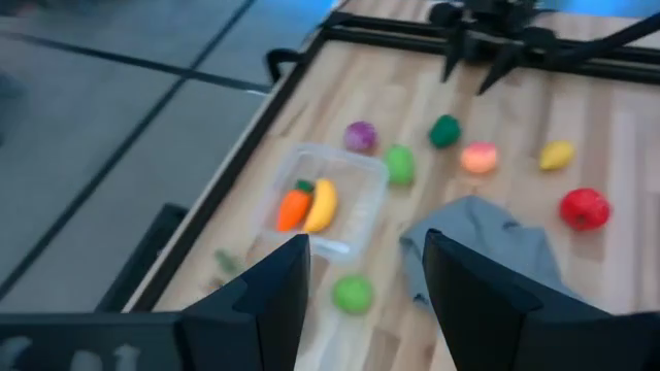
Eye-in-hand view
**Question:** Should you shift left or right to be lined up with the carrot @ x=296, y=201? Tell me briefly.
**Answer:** From what I can see, left.

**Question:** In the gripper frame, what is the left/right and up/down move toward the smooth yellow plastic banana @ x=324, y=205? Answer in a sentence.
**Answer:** The in-plane displacement from the gripper axis to the smooth yellow plastic banana @ x=324, y=205 amounts to 2.5 cm left and 14.6 cm down.

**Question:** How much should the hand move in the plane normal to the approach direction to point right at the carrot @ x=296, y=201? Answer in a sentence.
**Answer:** To center the carrot @ x=296, y=201 on the tool axis, the gripper moves 6.9 cm left and 14.1 cm down.

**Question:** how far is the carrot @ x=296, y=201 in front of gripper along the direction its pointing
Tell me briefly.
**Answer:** Around 38.7 cm to go.

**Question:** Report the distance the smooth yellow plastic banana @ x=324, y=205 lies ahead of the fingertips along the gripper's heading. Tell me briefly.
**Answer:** 38.2 cm or so.

